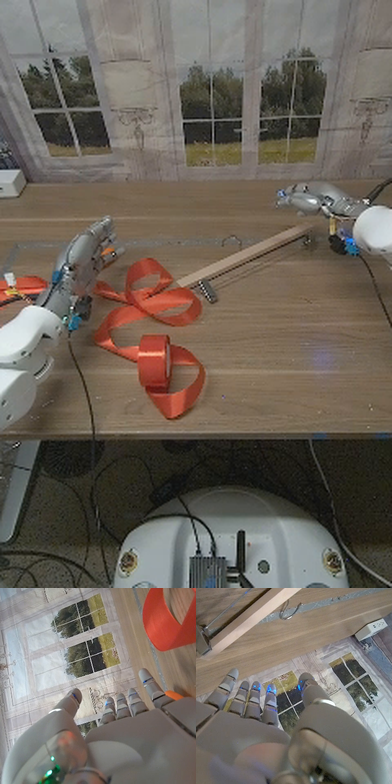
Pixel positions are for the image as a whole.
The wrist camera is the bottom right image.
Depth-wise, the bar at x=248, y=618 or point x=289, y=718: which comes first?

The bar at x=248, y=618.

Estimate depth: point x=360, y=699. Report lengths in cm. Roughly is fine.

62 centimetres.

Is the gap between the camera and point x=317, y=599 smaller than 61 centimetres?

Yes.

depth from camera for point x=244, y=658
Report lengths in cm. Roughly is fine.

31 centimetres.

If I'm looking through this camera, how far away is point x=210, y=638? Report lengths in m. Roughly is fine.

0.19 metres.

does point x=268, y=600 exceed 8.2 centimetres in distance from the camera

Yes.

